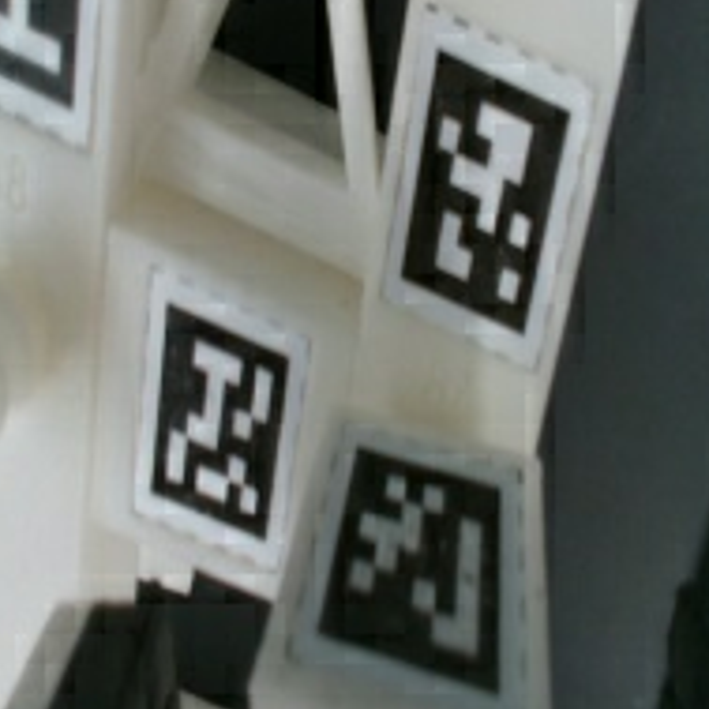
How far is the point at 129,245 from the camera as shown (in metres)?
0.093

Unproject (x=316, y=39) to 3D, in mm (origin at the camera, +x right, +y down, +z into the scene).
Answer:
(-11, -54, 180)

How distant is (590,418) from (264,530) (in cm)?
13.7

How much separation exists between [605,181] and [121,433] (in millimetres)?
148

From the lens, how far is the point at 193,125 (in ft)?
0.317

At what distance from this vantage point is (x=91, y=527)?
0.104 m

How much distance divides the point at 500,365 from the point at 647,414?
130 millimetres

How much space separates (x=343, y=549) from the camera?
0.076 m

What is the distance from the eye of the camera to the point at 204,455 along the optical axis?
0.098m

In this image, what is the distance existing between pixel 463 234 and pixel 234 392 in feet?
0.127

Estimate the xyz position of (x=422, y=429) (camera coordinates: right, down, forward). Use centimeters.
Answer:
(1.1, 0.7, 9.4)

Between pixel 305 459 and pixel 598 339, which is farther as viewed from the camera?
pixel 598 339

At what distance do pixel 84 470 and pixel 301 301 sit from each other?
4.0cm

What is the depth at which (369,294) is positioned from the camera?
91mm

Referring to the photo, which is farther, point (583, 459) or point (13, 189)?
point (583, 459)

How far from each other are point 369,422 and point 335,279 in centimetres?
1.6

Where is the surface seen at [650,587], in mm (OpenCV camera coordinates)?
(106, 47, 210)

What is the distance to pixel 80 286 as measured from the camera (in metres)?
0.094

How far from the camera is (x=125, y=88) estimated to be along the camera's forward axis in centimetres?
9.3

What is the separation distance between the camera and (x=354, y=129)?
9.5 centimetres

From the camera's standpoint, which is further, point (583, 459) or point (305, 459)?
point (583, 459)
